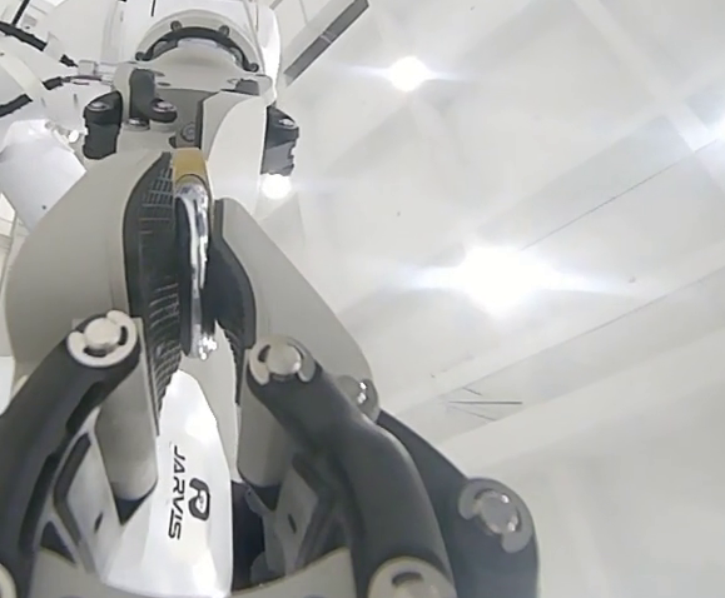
Compute the depth of the spot at pixel x=491, y=258 in camera coordinates.
Answer: Roughly 833 centimeters.
What distance is the spot at pixel x=562, y=437 from the camera at?
Answer: Roughly 715 centimeters.
If I'm looking through this camera, how far away is the spot at pixel x=531, y=145?
Answer: Roughly 825 centimeters.
Could you estimate how far the spot at pixel x=640, y=415 is from the camera?
Answer: Roughly 673 centimeters.
Find the distance between the spot at pixel x=723, y=363 and the camera.
Answer: Roughly 635 centimeters.
